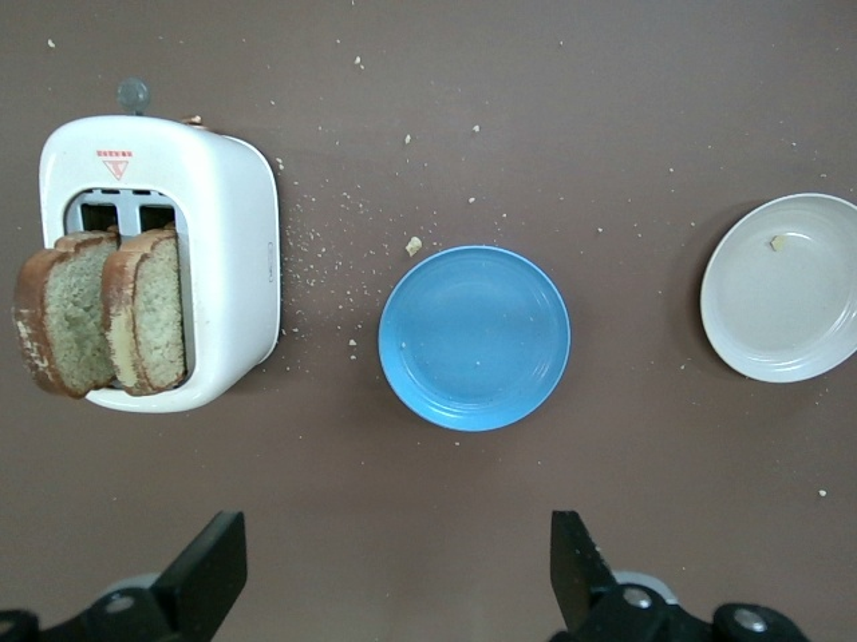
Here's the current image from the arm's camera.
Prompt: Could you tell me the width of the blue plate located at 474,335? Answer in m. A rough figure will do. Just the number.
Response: 0.20

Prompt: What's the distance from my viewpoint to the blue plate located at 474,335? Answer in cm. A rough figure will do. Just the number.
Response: 55

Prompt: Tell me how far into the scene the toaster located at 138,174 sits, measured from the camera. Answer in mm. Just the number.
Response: 361

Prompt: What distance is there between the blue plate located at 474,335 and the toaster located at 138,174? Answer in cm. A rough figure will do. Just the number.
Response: 34

